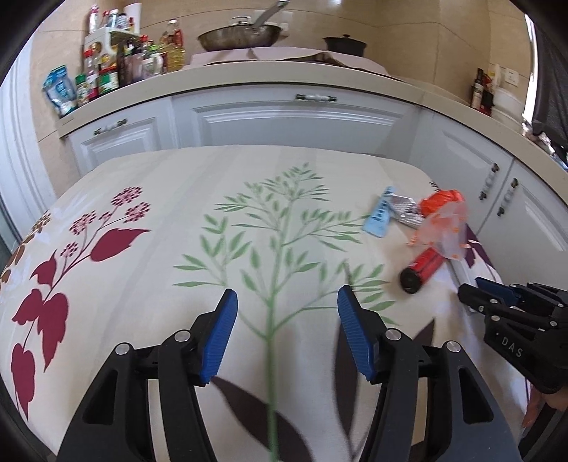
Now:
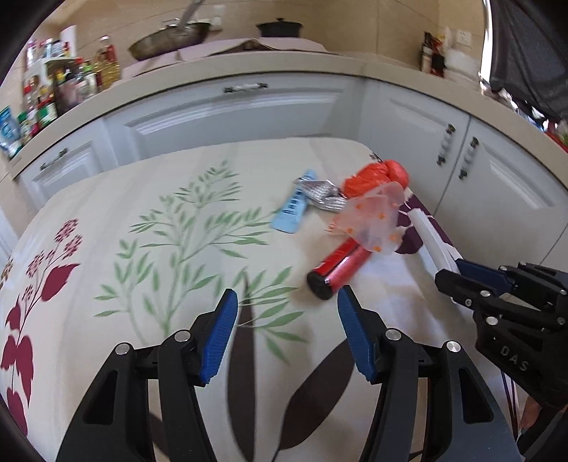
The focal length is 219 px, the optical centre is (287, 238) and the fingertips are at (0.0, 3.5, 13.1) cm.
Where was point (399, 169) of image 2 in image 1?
[461, 198]
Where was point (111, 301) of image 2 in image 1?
[198, 273]
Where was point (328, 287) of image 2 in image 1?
[419, 282]
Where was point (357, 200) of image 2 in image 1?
[434, 218]
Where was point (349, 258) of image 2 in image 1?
[432, 262]
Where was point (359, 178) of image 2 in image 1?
[434, 201]
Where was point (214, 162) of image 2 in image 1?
[296, 163]
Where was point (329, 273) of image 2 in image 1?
[421, 271]
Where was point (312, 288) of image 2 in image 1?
[402, 282]
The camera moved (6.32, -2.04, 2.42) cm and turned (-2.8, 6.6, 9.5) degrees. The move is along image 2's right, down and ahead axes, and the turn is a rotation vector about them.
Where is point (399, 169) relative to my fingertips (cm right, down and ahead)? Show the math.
Match in image 1: (461, 198)
Lens distortion: too large to triangulate
Depth by eye ~ 20.3 cm
Right of the camera ~ 12.1 cm
Down from the camera ~ -7.4 cm
From the fingertips = (right, down, depth) - fingertips = (12.1, -7.4, 20.3) - (0.0, 3.5, 13.1) = (12.1, -10.9, 7.2) cm
Would the fingertips close on that exact spot? no
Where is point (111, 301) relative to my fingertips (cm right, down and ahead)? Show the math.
Match in image 1: (198, 273)
Lens distortion: too large to triangulate
Depth by eye ~ 13.5 cm
Right of the camera ~ -15.0 cm
Down from the camera ~ 5.4 cm
From the fingertips = (right, down, depth) - fingertips = (-15.0, 5.4, 13.5) - (0.0, 3.5, 13.1) = (-15.0, 1.9, 0.4) cm
Would the fingertips close on that exact spot? no
